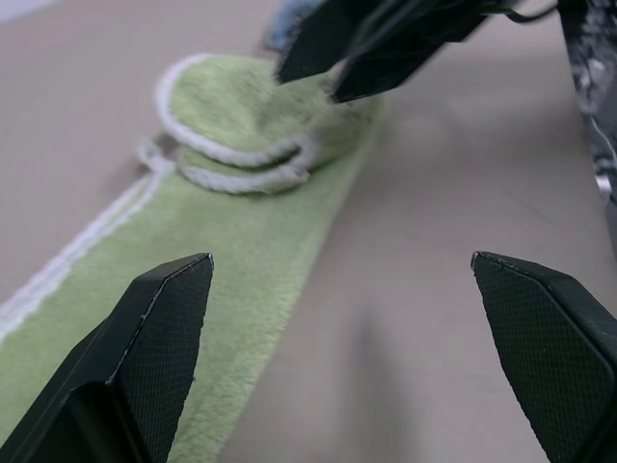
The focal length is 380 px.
### In three-dimensional space, how far apart are the spot at pixel (572, 88) and the towel located at (242, 222), in mm?
270

### what is distance of the spot at pixel (166, 397) to the camera
In mm, please.
71

### Give me the direct distance from the spot at pixel (316, 346) to the spot at pixel (442, 447). In mm, please.
54

### For this image, determine the depth of the towel located at (242, 222). In mm, please.
193

### Looking at this photo, what's the depth of the spot at pixel (345, 88), in mm?
168

